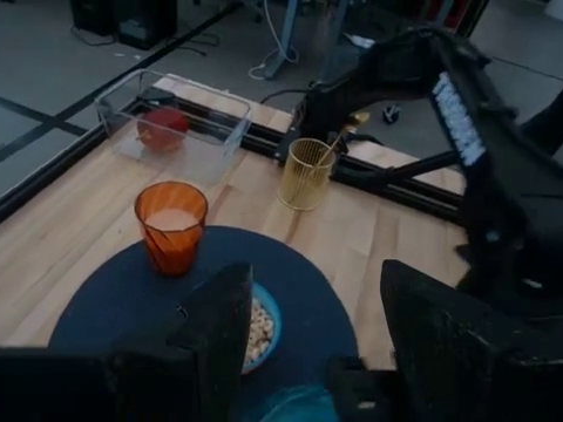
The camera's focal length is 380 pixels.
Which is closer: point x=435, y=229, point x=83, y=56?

Point x=435, y=229

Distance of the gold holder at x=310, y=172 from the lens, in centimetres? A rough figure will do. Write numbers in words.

Sixty-three centimetres

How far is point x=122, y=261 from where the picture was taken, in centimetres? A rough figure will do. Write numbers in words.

Fifty-four centimetres

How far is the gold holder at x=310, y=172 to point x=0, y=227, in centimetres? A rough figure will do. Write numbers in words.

Forty-seven centimetres

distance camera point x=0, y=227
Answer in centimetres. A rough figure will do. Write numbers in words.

Fifty-four centimetres

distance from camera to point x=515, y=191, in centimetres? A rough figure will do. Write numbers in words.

Twenty-five centimetres

